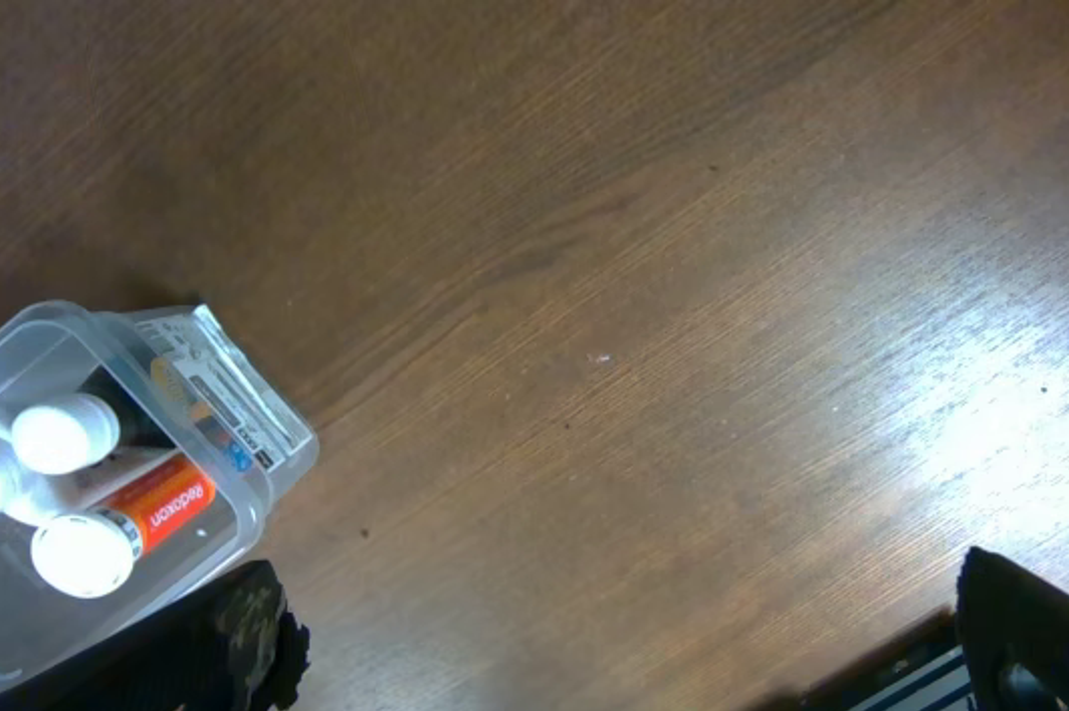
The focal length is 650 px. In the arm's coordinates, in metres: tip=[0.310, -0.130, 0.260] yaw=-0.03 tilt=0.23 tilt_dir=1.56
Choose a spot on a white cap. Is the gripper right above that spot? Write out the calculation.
White cap: at (67, 430)
Where the gripper would land: (599, 323)
Offset right in the image ≈ -0.209 m
Offset up in the image ≈ -0.027 m
Image right, in the arm's axes = (cos(yaw), sin(yaw)) = (cos(-0.03), sin(-0.03)) = (1.000, -0.030)
Image up, in the arm's axes = (-sin(yaw), cos(yaw)) = (0.030, 1.000)
Move = offset right × image right + offset up × image up = -0.209 × (1.000, -0.030) + (-0.027) × (0.030, 1.000) = (-0.210, -0.021) m
New position = tip + move = (0.310, -0.130) + (-0.210, -0.021) = (0.100, -0.151) m
Distance to move = √((-0.210)² + (-0.021)²) = 0.211 m
Lined up (within 0.02 m)? 0.211 ≥ 0.02, so no
